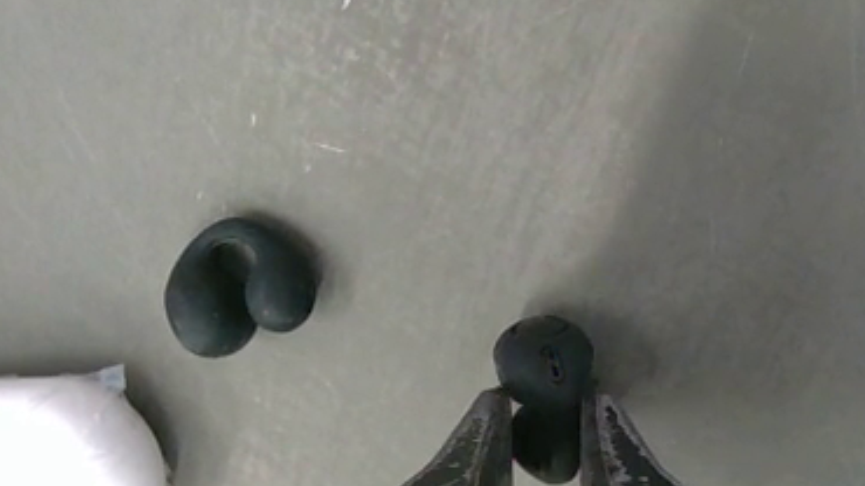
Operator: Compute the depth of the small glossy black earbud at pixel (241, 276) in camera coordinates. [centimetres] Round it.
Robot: 16 cm, roughly.
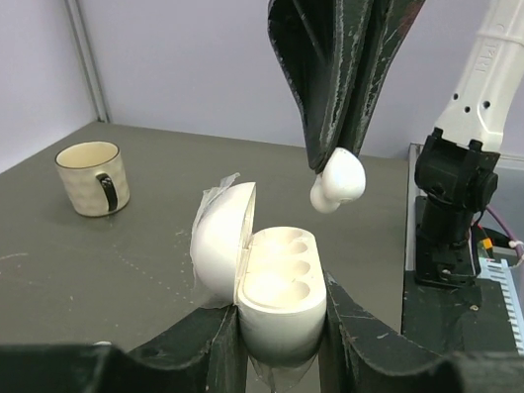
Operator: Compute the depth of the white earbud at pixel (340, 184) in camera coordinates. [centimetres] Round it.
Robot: 14 cm, roughly.
